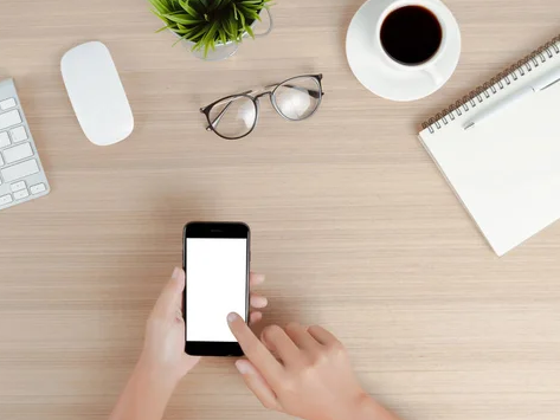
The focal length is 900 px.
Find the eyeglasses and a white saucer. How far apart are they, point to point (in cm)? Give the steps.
Eyeglasses: pixel (248, 105), depth ≈ 99.2 cm
White saucer: pixel (381, 65), depth ≈ 97.7 cm
Offset in the image plane ≈ 15.1 cm
Depth offset = 99.2 − 97.7 = 1.5 cm
Distance = √(offset in the image plane² + depth offset²) = √(15.1² + 1.5²) = 15.2 cm
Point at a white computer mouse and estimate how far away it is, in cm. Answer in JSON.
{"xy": [97, 94], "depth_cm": 98.9}
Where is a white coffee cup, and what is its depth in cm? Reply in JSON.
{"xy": [438, 53], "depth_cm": 93.1}
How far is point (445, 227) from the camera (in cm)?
99.1
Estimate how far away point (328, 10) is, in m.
0.99
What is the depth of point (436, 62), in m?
0.96
